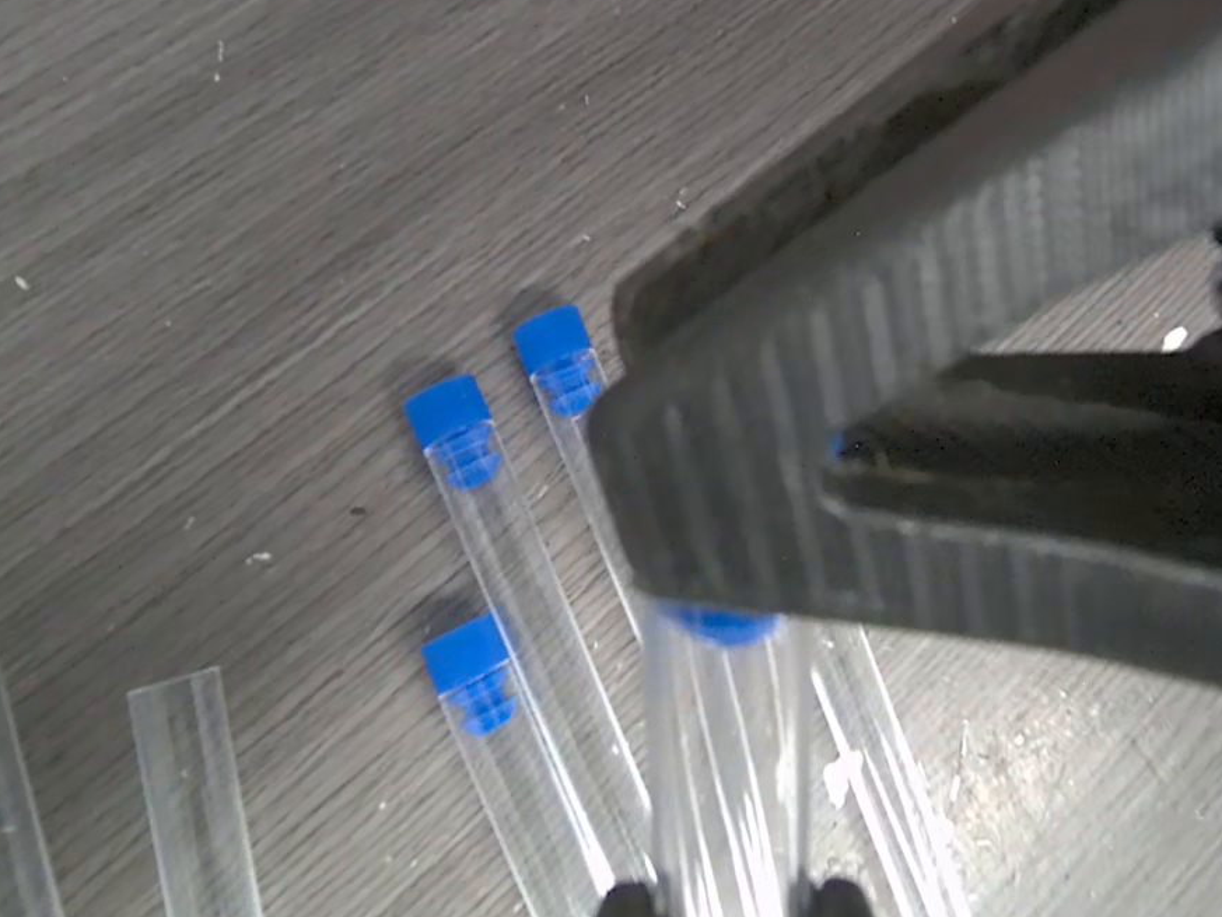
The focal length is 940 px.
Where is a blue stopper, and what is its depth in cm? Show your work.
Pixel: (452, 423)
Opposite edges: (432, 385), (485, 483)
Apparent size = √((485 - 432)² + (483 - 385)²) = 111 px
Physical size ≈ 2.2 cm
Depth = focal length × physical size / apparent size = 940 × 2.2 / 111 = 18.6 cm
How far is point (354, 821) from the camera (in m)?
0.188
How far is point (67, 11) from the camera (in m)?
0.200
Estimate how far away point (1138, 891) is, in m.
0.224
